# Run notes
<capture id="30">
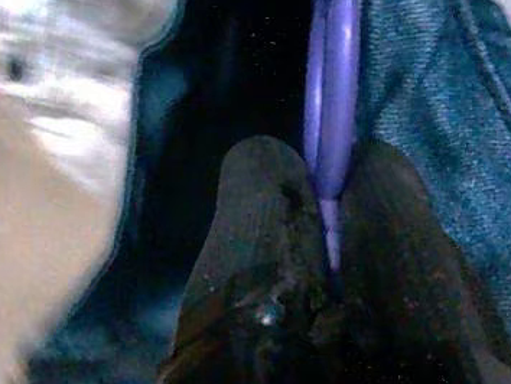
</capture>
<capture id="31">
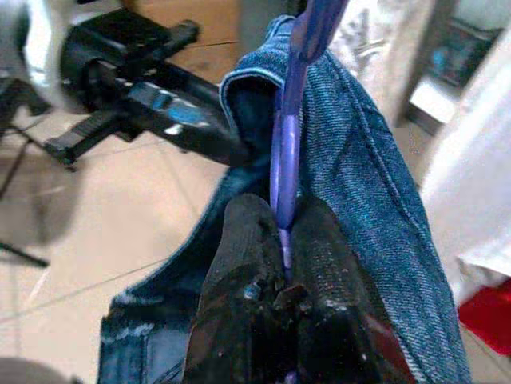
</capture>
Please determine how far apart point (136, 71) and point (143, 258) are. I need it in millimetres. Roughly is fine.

Around 813 mm.

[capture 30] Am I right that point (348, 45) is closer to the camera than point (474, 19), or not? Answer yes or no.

Yes.

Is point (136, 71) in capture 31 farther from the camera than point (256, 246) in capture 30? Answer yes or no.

Yes.

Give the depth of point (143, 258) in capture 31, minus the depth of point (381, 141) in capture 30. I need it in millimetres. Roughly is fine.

783 mm.

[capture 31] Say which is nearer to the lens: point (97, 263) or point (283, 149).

Point (283, 149).

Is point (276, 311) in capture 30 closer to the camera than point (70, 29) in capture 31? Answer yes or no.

Yes.

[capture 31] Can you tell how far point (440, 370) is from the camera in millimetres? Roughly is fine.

Around 85 mm.

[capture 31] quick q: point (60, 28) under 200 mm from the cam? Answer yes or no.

Yes.

